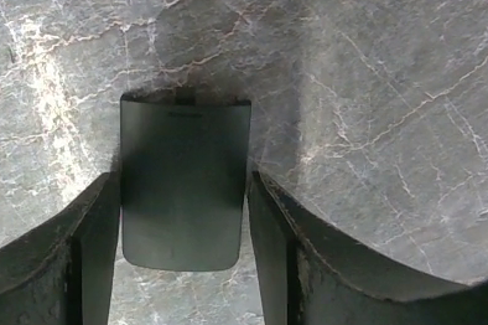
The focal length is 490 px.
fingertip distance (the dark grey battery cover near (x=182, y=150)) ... 0.6 inches
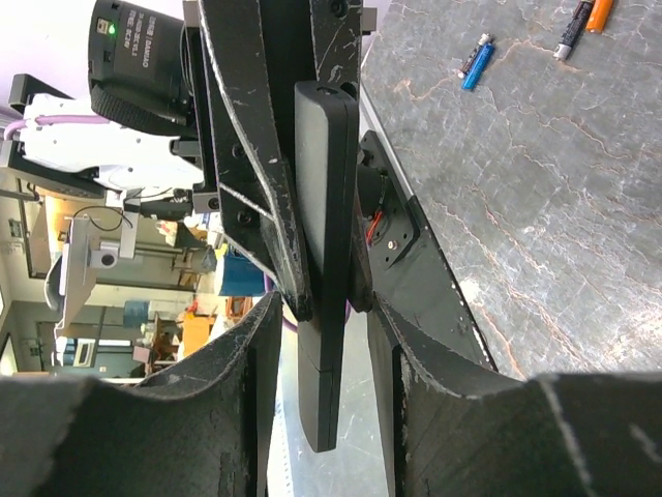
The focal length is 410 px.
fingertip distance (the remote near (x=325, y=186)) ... 2.0 inches
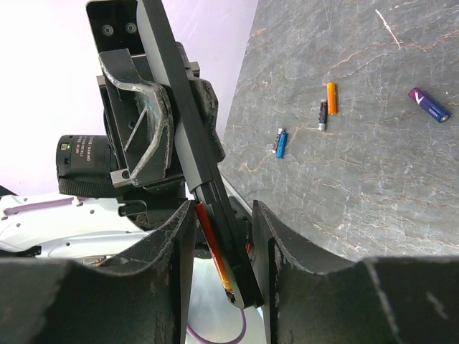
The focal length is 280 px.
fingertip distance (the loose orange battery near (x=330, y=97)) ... 11.0 inches
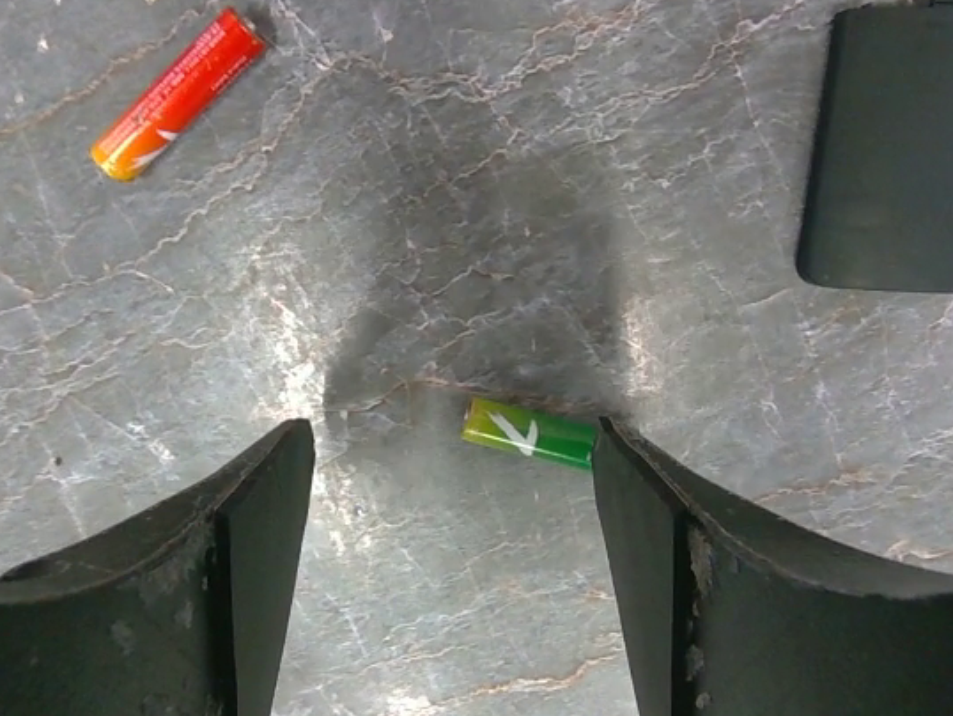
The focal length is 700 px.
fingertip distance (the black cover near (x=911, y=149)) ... 4.5 inches
